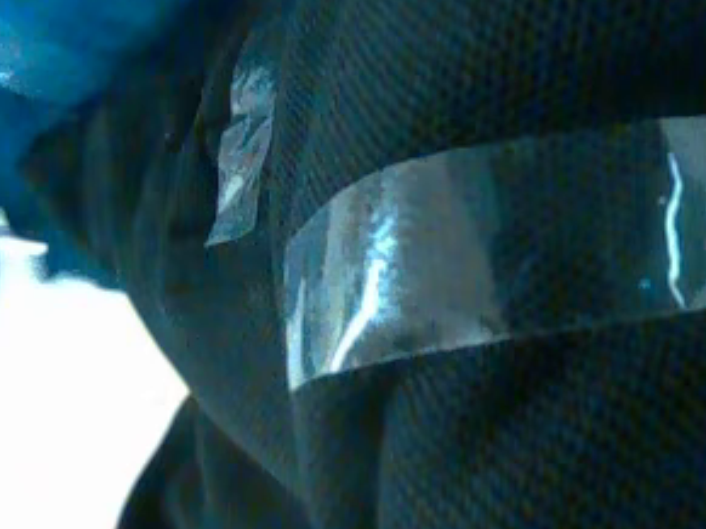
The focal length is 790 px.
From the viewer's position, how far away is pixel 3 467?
0.28m

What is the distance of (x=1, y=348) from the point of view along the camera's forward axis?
10.58 inches

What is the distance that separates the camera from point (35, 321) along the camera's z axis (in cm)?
26.2

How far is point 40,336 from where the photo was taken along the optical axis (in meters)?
0.26

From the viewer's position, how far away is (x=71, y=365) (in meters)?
0.26

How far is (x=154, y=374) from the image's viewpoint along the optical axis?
0.24 metres
